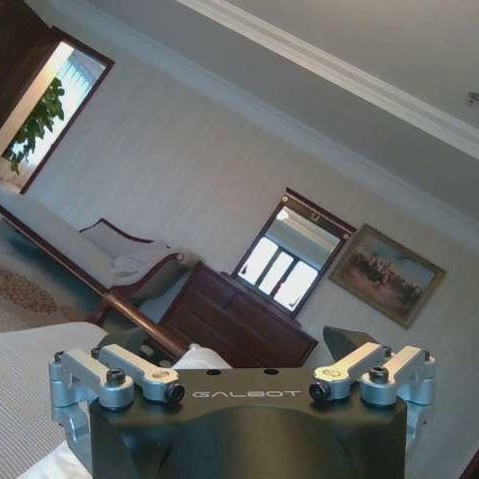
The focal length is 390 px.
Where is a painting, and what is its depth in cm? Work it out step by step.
Pixel: (383, 273)
Edge pixels: (346, 249), (426, 300)
Apparent size = sqrt((426 - 346)^2 + (300 - 249)^2) = 95 px
Physical size ≈ 80.3 cm
Depth = focal length * physical size / apparent size = 390 * 80.3 / 95 = 329.7 cm
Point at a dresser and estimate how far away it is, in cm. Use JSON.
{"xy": [215, 313], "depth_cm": 322.1}
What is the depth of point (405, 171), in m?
3.316
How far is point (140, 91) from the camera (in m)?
4.093
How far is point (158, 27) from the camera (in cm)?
363.7
